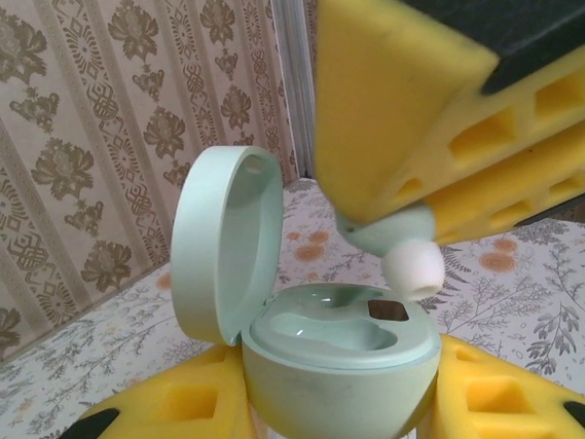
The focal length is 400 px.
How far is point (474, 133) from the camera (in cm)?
6.3
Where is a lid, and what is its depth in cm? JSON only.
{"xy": [207, 305], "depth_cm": 6.5}
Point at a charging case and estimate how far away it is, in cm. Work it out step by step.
Position in the image: (341, 357)
Edges: (180, 198), (408, 431)
Apparent size = sqrt((408 - 180)**2 + (431 - 198)**2) = 326 px
Actual size ~ 5.5 cm
Distance = focal length * actual size / apparent size = 400 * 5.5 / 326 = 6.7 cm
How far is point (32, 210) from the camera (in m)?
0.45
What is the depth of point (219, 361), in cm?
7.6
